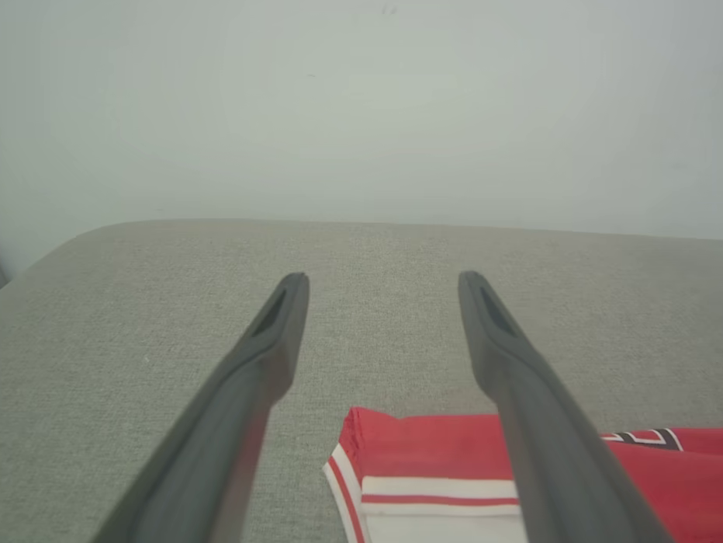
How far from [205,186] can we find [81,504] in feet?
1.80

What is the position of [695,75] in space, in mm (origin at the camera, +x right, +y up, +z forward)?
(541, 318, 543)

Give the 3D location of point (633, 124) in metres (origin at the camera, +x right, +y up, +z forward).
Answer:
(0.458, 0.248, 0.588)

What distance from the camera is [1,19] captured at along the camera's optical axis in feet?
1.80

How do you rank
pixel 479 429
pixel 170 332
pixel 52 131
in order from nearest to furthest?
pixel 479 429 → pixel 170 332 → pixel 52 131

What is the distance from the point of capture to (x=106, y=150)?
64.6cm

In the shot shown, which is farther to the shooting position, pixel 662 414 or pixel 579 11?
pixel 579 11

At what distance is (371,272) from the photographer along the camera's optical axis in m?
0.40

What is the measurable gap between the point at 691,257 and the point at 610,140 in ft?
0.87

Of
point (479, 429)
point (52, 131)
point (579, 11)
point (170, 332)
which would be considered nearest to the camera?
point (479, 429)

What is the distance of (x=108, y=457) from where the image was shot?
23.5 cm

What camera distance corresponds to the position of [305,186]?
664mm

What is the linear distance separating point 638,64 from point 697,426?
1.855 ft

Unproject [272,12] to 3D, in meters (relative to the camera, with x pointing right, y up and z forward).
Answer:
(-0.126, 0.366, 0.531)

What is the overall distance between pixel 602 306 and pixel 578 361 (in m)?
0.09

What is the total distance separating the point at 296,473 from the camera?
0.23 metres

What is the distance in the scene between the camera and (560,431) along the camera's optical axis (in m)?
0.06

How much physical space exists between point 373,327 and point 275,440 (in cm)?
11.9

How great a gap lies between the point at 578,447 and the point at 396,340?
0.839 ft

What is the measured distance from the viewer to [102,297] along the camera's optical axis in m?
0.37

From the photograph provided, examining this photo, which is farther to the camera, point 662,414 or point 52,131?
point 52,131

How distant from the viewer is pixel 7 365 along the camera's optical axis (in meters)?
0.30

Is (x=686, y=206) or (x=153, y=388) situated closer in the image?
(x=153, y=388)
